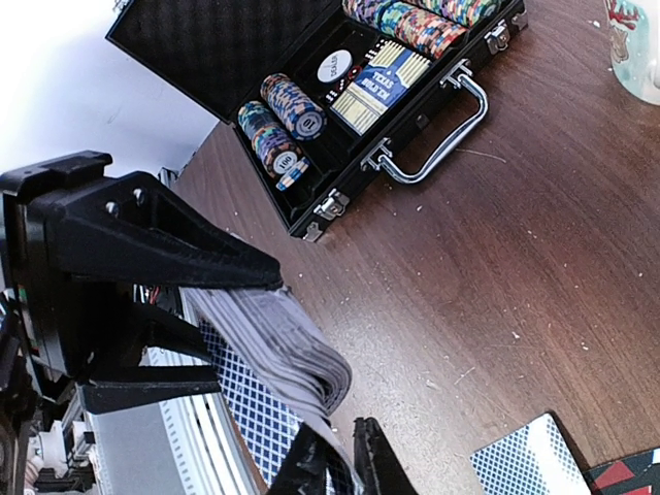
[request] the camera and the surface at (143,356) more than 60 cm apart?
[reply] no
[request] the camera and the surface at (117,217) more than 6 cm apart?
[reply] yes
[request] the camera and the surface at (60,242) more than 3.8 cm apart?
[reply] yes
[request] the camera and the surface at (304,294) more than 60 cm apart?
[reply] no
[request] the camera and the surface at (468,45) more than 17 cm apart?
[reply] yes
